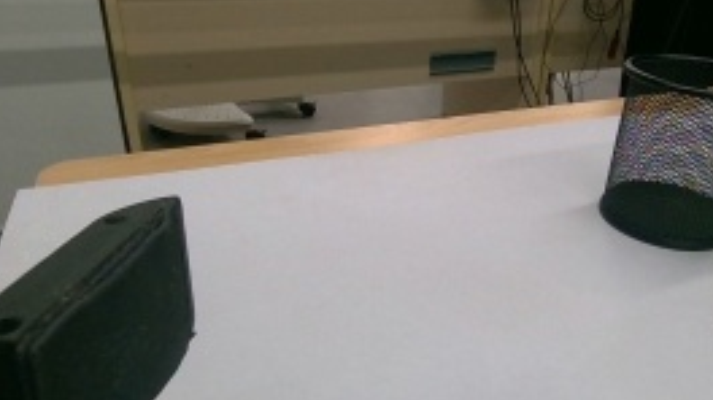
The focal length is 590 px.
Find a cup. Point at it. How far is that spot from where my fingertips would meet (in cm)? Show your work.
Where the fingertips would meet: at (447, 222), depth ≈ 11.4 cm
Cup: at (700, 101), depth ≈ 31.3 cm
Ahead = object depth - fingertip depth = 31.3 - 11.4 = 19.9 cm
Right of the fingertips ≈ 15.3 cm
Down from the fingertips ≈ -5.2 cm
Distance = √(ahead² + right² + down²) = √(19.9² + 15.3² + (-5.2)²) = 25.6 cm
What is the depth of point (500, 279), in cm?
31.8
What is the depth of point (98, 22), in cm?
125.3
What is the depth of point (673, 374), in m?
0.26
